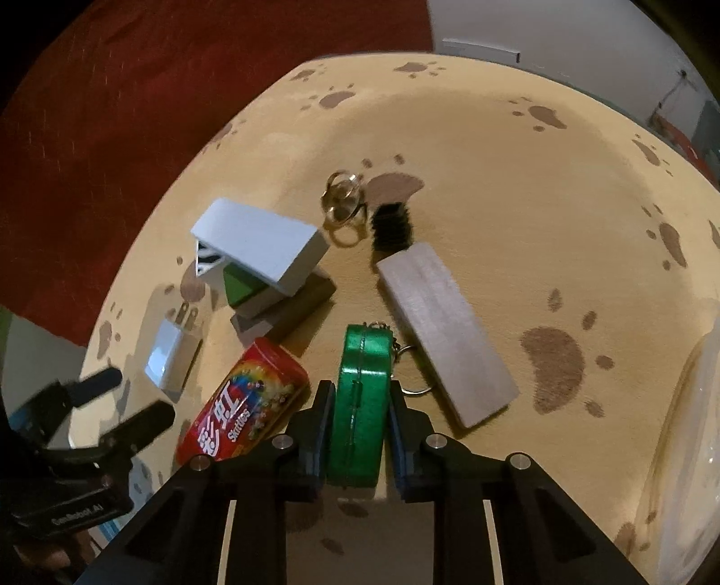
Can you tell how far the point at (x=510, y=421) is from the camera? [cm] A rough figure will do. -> 11 cm.
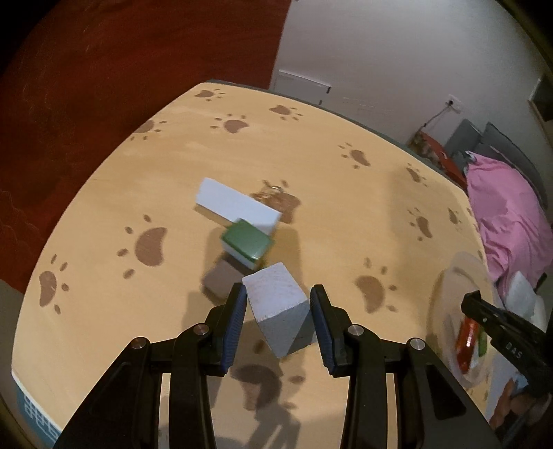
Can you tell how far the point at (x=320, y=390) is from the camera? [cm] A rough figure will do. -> 16 cm.
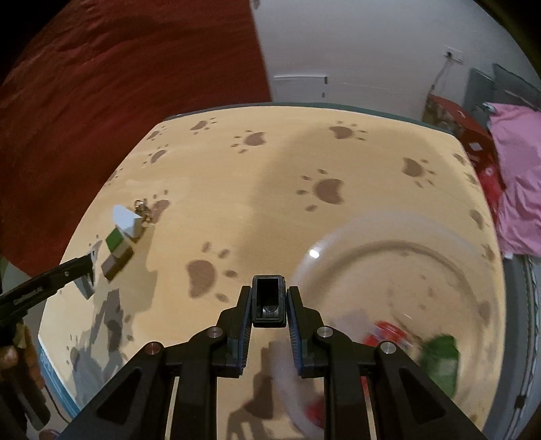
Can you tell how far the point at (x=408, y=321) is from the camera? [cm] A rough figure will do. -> 15 cm.
